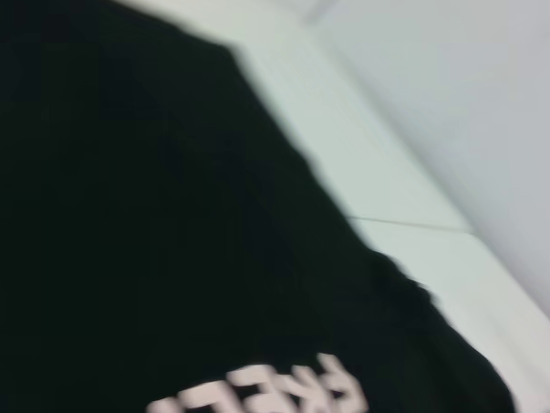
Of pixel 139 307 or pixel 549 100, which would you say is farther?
pixel 549 100

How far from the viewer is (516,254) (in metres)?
0.854

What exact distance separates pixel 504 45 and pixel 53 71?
709 millimetres

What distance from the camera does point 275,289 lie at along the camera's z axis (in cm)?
40.8

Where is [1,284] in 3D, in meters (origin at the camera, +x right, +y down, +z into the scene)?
(-0.129, 0.037, 0.263)

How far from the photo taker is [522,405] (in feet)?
1.801

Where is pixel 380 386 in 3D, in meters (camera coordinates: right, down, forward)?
(0.077, 0.132, 0.409)

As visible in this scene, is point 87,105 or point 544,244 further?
point 544,244

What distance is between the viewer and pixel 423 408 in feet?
1.395

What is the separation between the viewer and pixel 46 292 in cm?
27.6

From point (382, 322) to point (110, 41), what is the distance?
337 millimetres

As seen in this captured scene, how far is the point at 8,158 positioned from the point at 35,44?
129mm

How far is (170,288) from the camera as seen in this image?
0.336 meters

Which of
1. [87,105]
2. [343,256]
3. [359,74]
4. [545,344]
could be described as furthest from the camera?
[359,74]

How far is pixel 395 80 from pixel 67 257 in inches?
31.05

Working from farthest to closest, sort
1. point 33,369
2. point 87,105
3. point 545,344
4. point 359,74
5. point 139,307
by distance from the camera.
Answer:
point 359,74, point 545,344, point 87,105, point 139,307, point 33,369

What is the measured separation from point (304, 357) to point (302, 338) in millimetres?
16

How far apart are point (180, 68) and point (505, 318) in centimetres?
48.5

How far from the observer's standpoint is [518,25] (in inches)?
33.63

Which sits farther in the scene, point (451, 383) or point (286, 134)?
point (286, 134)

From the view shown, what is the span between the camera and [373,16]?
1.003m

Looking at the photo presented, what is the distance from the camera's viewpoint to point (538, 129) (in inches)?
32.98

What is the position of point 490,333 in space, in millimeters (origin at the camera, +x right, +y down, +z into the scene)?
(239, 142, 625)
